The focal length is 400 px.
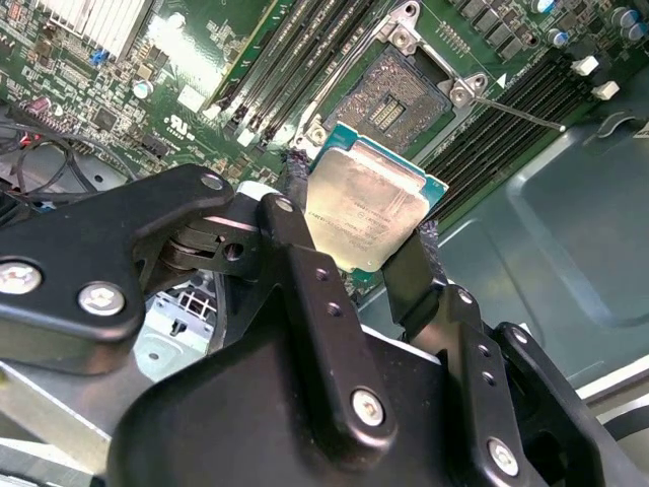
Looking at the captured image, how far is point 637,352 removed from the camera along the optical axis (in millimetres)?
141

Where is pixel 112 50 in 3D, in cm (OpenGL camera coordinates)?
(-11.6, 10.5, -21.8)

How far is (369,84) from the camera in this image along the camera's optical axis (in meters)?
0.228

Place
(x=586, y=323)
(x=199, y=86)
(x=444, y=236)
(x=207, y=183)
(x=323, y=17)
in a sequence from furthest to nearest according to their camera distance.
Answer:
1. (x=444, y=236)
2. (x=199, y=86)
3. (x=323, y=17)
4. (x=586, y=323)
5. (x=207, y=183)

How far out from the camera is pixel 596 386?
14.6cm

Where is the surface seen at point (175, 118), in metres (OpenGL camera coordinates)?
(-0.090, 0.076, -0.246)

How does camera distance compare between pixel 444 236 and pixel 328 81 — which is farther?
pixel 444 236

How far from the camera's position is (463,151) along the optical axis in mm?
250

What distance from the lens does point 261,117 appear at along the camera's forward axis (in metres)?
0.239

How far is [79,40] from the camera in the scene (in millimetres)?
222

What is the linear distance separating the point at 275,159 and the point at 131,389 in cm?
21.1

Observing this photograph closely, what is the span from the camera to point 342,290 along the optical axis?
0.085 m

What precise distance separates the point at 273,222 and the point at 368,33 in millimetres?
158

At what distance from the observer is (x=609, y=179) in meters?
0.203

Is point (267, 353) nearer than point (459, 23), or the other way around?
point (267, 353)

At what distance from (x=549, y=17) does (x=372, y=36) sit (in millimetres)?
92

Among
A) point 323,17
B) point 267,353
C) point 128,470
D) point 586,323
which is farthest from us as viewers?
point 323,17

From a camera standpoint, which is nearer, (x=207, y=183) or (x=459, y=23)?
(x=207, y=183)

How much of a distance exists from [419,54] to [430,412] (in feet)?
0.649

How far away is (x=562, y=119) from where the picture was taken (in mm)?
235

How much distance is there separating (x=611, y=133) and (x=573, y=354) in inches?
5.17

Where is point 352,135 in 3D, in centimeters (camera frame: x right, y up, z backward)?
(1.0, 3.5, -13.5)

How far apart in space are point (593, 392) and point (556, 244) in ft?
0.271
